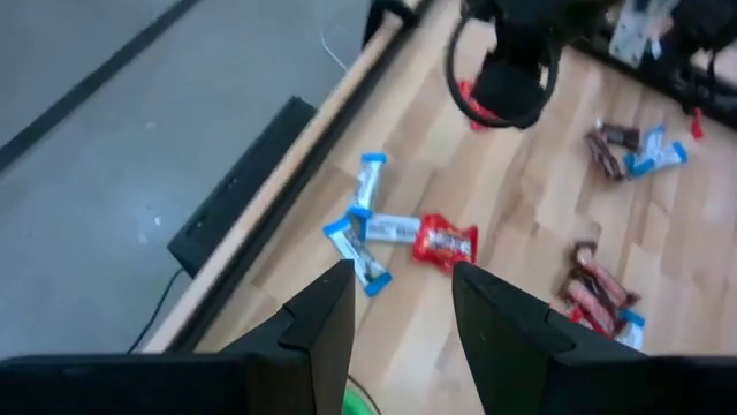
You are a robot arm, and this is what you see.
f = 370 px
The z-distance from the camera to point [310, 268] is 0.421 m.
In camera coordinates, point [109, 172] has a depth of 1.280 m.
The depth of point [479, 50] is 0.574 m.
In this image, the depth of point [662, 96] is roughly 0.593 m.
